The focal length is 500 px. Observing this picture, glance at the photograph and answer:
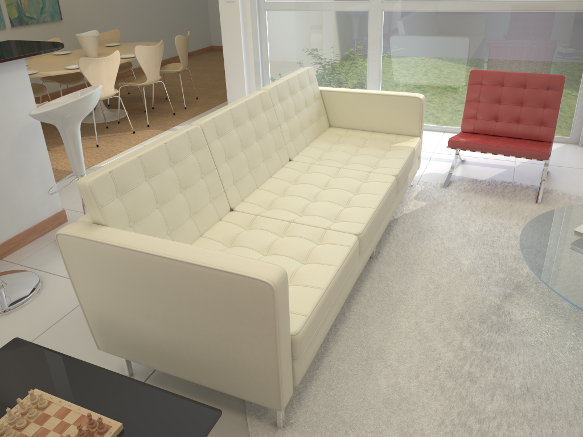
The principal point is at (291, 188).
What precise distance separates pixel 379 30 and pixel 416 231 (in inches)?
100

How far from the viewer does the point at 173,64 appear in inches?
263

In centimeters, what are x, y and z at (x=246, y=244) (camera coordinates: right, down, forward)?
(-22, 27, 241)

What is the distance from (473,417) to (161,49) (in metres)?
5.08

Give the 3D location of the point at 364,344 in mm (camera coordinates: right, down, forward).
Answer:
(343, 736, 2381)

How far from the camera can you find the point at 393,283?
111 inches

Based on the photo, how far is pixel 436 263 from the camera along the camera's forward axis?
118 inches

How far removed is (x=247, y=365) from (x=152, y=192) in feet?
2.90

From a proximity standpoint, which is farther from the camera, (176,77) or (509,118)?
(176,77)

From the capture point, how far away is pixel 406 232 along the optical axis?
3338 mm

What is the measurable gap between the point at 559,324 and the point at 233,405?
1.62m

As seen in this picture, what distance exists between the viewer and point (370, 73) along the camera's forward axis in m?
5.28

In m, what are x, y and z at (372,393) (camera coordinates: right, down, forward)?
(0.34, 0.86, 2.12)

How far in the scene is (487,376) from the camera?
7.13 ft

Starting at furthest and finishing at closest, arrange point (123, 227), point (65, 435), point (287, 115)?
point (287, 115)
point (123, 227)
point (65, 435)

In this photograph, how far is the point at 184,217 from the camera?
2412 millimetres

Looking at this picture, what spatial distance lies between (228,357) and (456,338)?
1.16m

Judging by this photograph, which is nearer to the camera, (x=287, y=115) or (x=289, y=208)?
(x=289, y=208)

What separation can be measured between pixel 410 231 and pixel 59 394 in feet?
7.66

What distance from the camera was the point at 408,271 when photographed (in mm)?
2929

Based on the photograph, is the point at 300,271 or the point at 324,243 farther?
the point at 324,243

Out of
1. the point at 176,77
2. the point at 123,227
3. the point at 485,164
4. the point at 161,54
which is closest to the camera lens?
the point at 123,227

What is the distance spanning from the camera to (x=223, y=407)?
2.09 m
